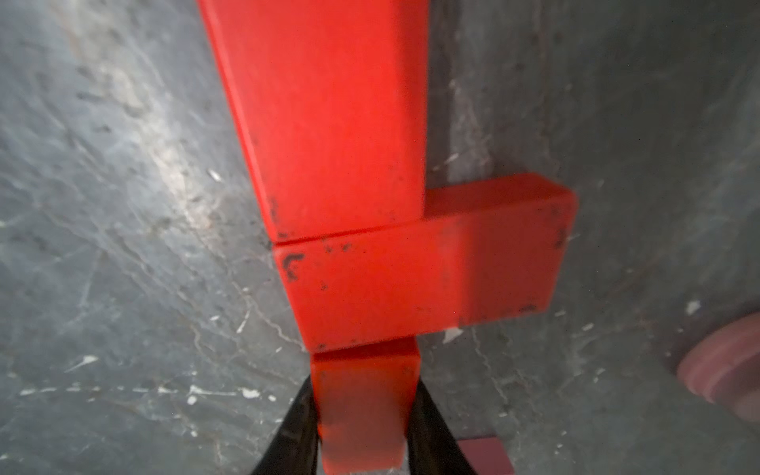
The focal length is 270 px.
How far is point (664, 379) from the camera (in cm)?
12.2
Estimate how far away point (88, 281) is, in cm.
6.9
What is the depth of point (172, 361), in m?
0.086
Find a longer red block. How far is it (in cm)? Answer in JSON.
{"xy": [362, 380], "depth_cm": 7.4}
